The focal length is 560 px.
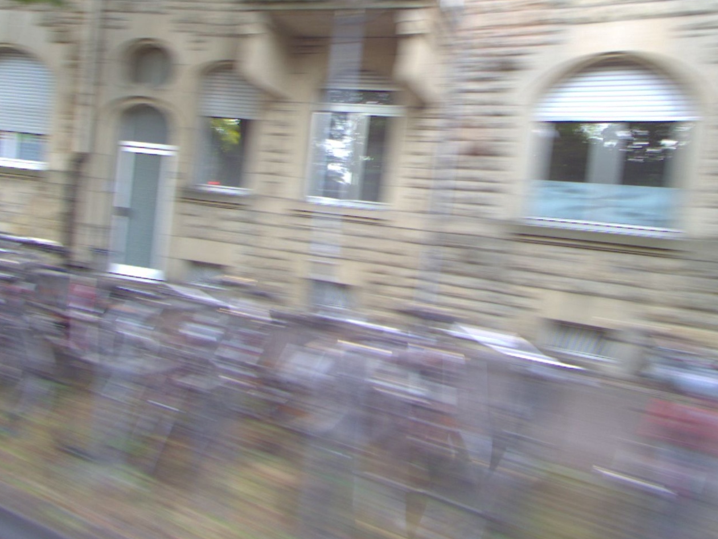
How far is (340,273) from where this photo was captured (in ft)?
27.4

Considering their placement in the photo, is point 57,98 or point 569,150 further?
point 57,98

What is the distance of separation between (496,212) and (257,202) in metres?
3.83

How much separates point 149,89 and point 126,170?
1.43 m

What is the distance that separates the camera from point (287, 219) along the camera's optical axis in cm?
867

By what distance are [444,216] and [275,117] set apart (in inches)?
125

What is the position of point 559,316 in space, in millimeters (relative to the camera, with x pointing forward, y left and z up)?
(6638, -2441, -552)

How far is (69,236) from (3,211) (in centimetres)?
150

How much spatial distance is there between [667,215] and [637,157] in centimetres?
606

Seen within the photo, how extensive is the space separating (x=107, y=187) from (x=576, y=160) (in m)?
8.00

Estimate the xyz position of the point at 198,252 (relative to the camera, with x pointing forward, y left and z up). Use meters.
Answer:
(9.34, 2.57, 0.27)

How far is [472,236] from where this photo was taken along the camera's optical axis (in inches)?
287

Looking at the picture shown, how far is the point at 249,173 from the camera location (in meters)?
9.02

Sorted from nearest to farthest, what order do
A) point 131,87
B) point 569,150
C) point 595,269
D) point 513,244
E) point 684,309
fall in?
point 684,309
point 595,269
point 513,244
point 569,150
point 131,87

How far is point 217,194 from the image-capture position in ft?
31.3

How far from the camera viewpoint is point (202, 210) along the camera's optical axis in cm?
926

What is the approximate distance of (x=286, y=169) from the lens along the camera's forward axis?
28.8 feet

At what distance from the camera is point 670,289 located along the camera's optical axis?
594 centimetres

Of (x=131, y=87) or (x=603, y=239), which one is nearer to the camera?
(x=603, y=239)

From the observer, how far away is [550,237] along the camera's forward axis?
21.8 feet

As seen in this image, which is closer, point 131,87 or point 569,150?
point 569,150

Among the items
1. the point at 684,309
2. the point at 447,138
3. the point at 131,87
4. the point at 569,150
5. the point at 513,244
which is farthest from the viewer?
the point at 131,87

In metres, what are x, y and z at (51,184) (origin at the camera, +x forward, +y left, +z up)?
(10.15, 5.24, 1.41)
